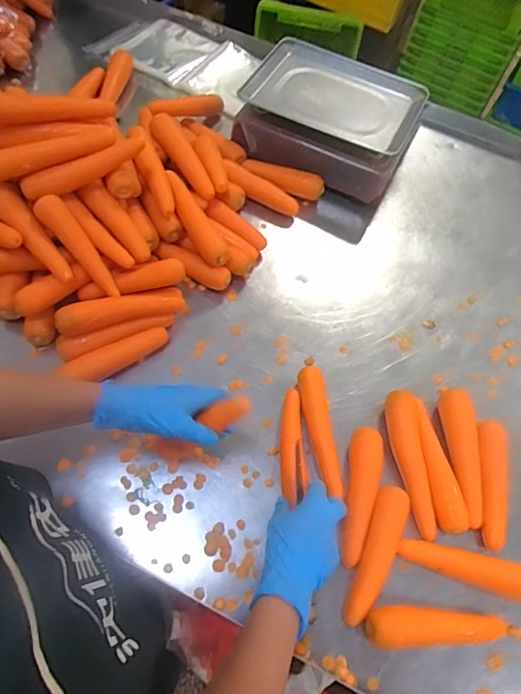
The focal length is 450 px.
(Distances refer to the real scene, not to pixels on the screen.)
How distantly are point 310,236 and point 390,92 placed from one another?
354 millimetres

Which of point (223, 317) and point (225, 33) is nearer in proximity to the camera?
point (223, 317)

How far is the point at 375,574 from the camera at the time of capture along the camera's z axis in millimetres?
554

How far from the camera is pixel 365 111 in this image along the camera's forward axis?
2.889ft

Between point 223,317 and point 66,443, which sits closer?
point 66,443

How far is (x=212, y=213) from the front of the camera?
0.798 metres

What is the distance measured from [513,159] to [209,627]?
112.7cm

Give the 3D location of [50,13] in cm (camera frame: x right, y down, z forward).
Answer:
(-52.4, -83.0, 112.7)

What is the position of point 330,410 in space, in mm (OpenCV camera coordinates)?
(106, 97, 690)

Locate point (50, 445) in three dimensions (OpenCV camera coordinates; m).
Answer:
(-0.287, 0.135, 0.620)

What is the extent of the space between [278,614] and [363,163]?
747 millimetres

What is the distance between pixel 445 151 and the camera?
1.010 meters

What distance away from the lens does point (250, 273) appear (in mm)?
797

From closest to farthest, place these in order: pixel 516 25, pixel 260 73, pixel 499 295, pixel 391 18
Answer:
pixel 499 295 < pixel 260 73 < pixel 516 25 < pixel 391 18

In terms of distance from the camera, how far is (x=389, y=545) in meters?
0.568

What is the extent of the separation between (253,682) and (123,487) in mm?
299

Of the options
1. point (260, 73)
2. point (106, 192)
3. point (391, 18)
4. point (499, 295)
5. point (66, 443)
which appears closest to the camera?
point (66, 443)

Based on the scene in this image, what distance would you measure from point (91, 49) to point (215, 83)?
12.24 inches

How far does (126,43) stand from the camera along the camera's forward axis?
1.088 metres

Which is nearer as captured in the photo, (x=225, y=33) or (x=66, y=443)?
(x=66, y=443)

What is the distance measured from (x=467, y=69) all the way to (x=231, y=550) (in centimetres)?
204.8

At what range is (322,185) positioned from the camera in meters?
0.872

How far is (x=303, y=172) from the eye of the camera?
877mm
